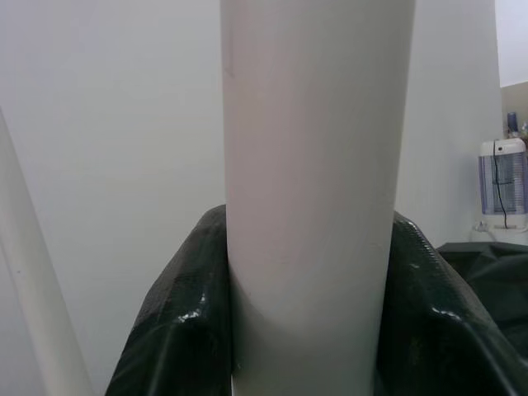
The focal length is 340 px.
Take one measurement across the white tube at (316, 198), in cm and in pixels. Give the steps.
Real size: about 3.1 cm
Endpoints: (227, 198), (393, 198)
Apparent size = 393 - 227 = 166 px
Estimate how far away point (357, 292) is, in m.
0.06
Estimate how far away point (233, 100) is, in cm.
6.0
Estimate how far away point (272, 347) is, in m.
0.06
